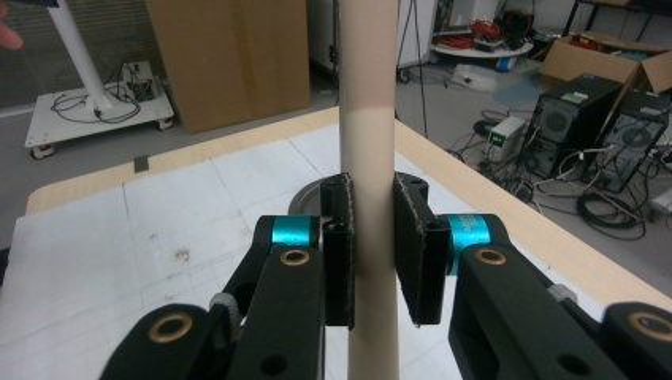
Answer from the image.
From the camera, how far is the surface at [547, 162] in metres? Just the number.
1.50
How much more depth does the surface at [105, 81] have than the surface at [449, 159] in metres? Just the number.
1.57
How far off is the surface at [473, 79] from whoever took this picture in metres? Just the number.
2.42
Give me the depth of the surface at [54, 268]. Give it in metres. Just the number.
0.37
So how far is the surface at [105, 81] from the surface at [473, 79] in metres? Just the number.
2.42
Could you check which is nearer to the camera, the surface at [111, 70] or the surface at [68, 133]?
surface at [68, 133]
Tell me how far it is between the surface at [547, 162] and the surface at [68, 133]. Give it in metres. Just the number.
2.26
